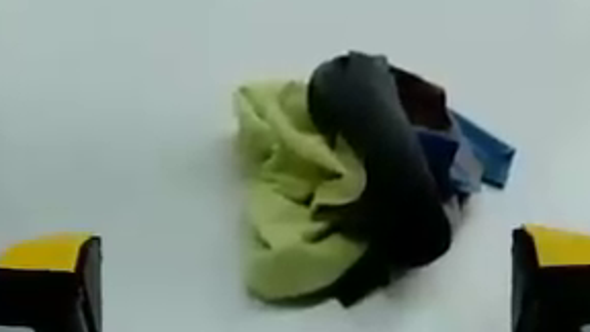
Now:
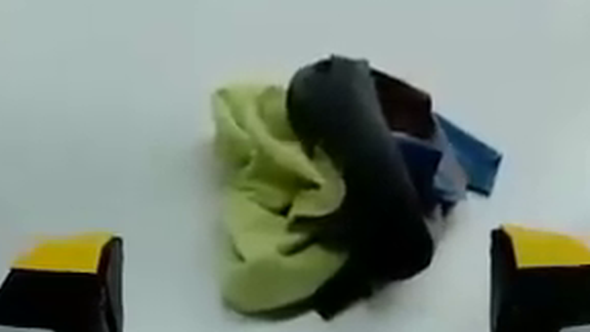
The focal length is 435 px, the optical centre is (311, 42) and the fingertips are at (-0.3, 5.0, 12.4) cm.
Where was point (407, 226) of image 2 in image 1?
[427, 213]
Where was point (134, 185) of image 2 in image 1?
[147, 183]
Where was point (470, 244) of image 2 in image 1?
[486, 235]
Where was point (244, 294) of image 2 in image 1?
[268, 282]
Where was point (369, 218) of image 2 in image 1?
[389, 208]
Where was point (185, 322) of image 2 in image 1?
[206, 311]
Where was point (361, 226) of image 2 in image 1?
[381, 216]
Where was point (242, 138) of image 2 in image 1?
[265, 132]
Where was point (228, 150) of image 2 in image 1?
[250, 144]
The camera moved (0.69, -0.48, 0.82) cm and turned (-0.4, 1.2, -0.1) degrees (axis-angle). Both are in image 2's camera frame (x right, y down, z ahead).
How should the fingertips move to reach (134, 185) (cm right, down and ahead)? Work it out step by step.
Same point in image 1: (147, 183)
Lens distortion: too large to triangulate
Depth: about 27.3 cm
Right of the camera: about -12.3 cm
Down from the camera: about 9.9 cm
From the fingertips = (right, down, depth) - fingertips = (-12.3, 9.9, 27.3) - (-0.3, 5.0, 12.4) = (-12.0, 4.9, 14.9) cm
If I closed now, would that point be between the fingertips? no
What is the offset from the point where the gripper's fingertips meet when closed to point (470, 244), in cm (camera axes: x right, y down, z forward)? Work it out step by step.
Same point in image 1: (486, 235)
Lens distortion: large, but it has little effect on this depth
Corrected for the turn = (486, 235) rotated by (0.4, -1.2, 0.1) degrees = (475, 230)
Shift in y = 230 - 244 = -14 px
Pixels from centre = 230 - 42 = 188 px
Depth = (focal length * move down - pixels from centre * move ahead) / shift = (435 * (-0.48) - 188 * 0.82) / (-14) = (-208.8 - 154.16) / (-14) = -362.96 / (-14) = 25.9 cm
Right of the camera: about 10.8 cm
Down from the camera: about 13.8 cm
From the fingertips = (right, down, depth) - fingertips = (10.8, 13.8, 25.9) - (-0.3, 5.0, 12.4) = (11.1, 8.8, 13.5) cm
If I closed now, would that point be between the fingertips? no
